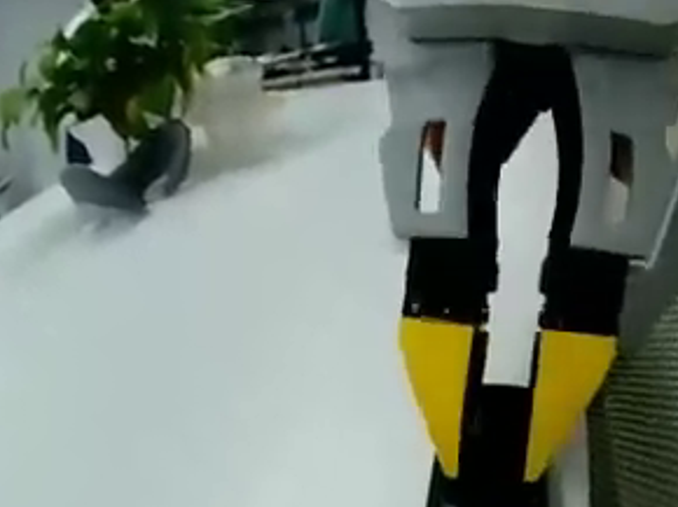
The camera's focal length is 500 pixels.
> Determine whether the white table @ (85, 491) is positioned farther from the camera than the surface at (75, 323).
nope
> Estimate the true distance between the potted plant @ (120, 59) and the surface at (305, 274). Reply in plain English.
They're about 43.3 centimeters apart.
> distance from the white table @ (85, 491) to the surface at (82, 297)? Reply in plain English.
About 22.6 centimeters, straight-line.
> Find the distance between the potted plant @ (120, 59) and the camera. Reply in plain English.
The camera is 54.2 centimeters from the potted plant @ (120, 59).
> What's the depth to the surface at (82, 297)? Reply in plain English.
Somewhere near 37.8 centimeters.
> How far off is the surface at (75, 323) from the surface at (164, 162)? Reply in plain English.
29.7 centimeters
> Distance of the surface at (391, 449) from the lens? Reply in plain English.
17.4 centimeters from the camera.
